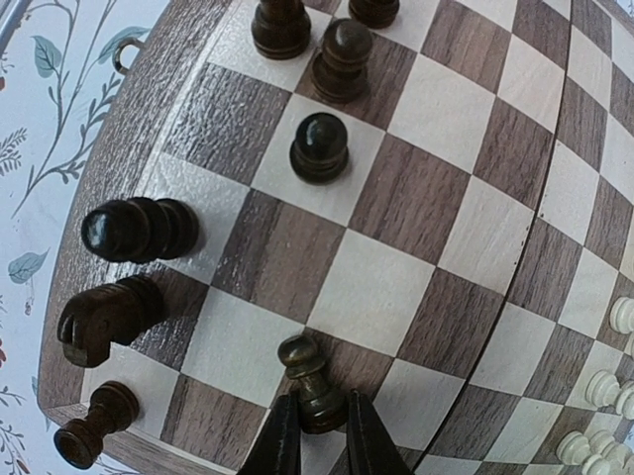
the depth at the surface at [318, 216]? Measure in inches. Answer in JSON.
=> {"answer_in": 3.7}
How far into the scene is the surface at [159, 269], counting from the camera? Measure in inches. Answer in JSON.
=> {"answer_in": 3.6}
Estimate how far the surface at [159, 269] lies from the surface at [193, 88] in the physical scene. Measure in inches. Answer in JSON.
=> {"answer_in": 2.2}
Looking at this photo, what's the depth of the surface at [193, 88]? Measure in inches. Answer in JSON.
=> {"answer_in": 3.6}
